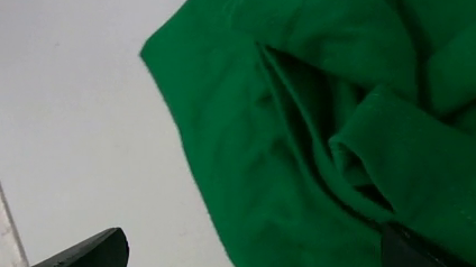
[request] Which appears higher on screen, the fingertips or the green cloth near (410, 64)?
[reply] the green cloth near (410, 64)
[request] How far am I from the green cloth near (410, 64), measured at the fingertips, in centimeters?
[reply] 7.5
